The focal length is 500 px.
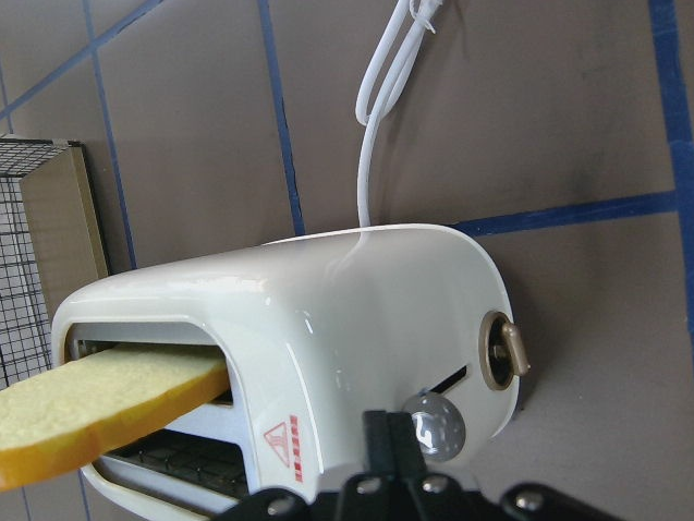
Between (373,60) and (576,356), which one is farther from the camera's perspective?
(373,60)

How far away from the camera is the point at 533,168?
0.270 meters

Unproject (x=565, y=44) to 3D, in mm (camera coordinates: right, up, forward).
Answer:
(110, 109, 251)

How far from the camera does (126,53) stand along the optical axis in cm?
48.3

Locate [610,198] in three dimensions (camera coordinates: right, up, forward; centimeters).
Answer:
(13.2, 3.1, 24.9)

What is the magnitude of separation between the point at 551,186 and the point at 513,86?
0.058m

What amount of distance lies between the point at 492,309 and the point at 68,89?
21.09 inches

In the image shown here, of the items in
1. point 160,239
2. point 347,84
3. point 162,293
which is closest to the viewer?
point 162,293

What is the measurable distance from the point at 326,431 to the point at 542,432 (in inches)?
6.81

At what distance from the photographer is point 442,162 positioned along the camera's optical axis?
30.1 cm

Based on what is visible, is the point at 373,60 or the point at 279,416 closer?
the point at 279,416

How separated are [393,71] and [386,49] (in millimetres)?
13

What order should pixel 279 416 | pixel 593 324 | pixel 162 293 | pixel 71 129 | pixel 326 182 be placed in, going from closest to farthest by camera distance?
pixel 279 416 → pixel 162 293 → pixel 593 324 → pixel 326 182 → pixel 71 129

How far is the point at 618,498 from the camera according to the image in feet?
0.878

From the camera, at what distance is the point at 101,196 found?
0.552 m

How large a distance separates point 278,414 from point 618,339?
0.181 metres

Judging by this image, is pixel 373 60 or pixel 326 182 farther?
pixel 326 182

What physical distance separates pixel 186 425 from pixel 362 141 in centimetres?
20.5

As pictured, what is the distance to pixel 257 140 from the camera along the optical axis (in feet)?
1.290

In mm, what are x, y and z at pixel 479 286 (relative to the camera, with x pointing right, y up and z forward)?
(68, -13, 257)

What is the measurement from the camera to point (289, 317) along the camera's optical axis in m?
0.179

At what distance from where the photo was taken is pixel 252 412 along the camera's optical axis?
190 millimetres

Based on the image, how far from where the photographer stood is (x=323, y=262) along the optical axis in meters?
0.212
